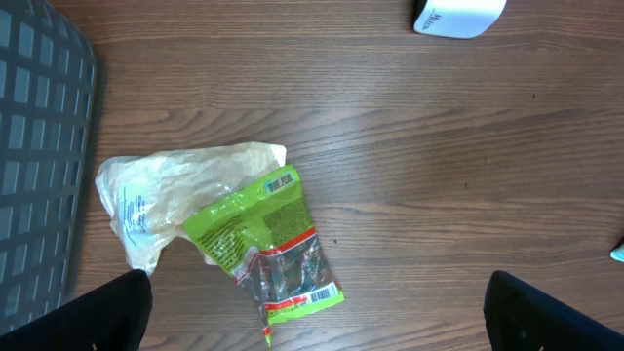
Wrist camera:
Prompt: how far left or right do the fingers have to go to be in line with the green packet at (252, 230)
(in millimeters) Roughly is fine. Format: JSON Count right as positive.
Response: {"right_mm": -71}

Prompt: remaining fingertip advance to the green packet, in millimeters? Roughly is fine. Format: JSON
Response: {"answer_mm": 231}

